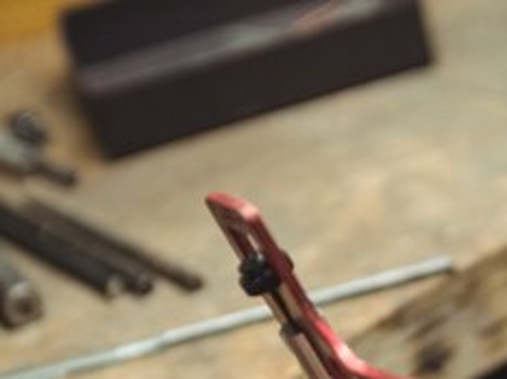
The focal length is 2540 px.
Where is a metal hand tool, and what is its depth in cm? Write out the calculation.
Location: (112, 245)
Edges: (25, 205), (201, 286)
Apparent span = sqrt((201 - 25)^2 + (286 - 205)^2) = 194 px
Physical span: about 7.4 cm
Depth = focal length * physical span / apparent span = 2540 * 7.4 / 194 = 96.9 cm
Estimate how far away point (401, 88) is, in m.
1.052
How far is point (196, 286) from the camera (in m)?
0.915
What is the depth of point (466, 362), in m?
0.899
